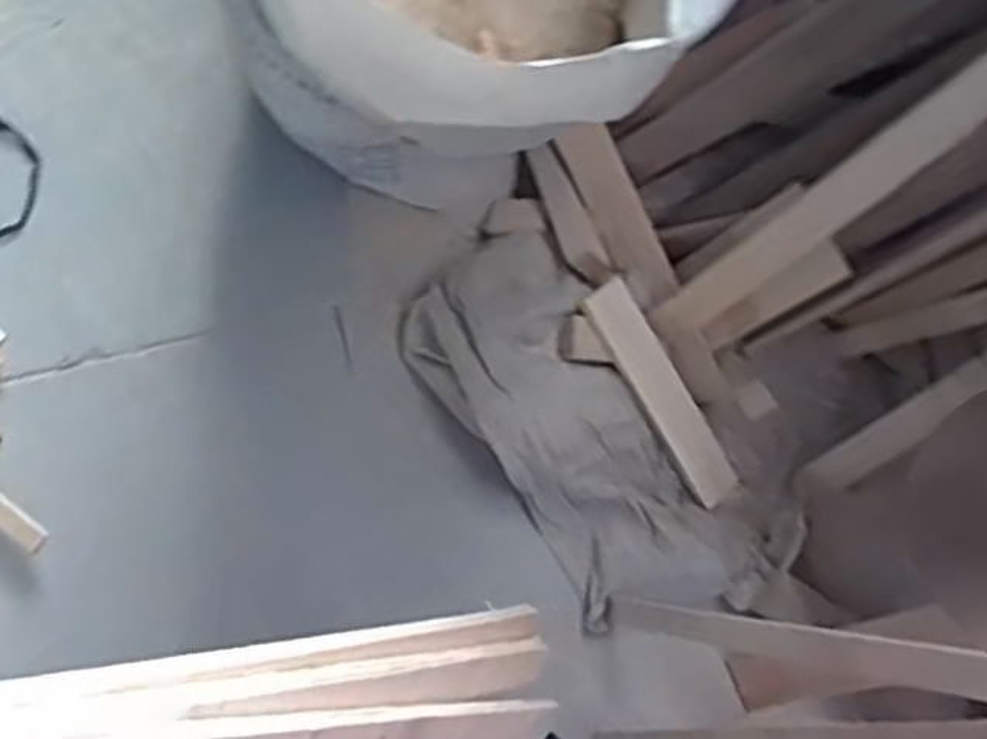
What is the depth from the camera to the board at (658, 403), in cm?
137.7
